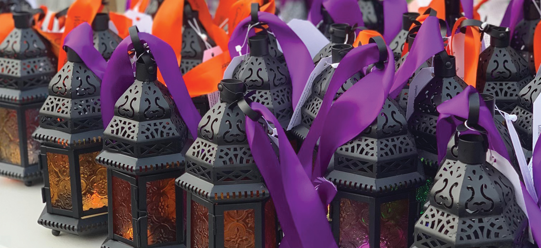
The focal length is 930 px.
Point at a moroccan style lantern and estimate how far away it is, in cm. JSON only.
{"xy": [72, 152], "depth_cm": 80.0}
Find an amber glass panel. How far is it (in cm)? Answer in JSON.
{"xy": [161, 211], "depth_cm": 76.0}
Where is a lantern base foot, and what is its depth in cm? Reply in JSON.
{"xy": [73, 223], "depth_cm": 81.0}
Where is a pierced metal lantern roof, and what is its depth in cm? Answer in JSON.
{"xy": [223, 152], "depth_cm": 69.0}
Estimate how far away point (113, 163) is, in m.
0.741
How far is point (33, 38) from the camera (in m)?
0.924
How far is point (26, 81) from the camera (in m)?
0.911
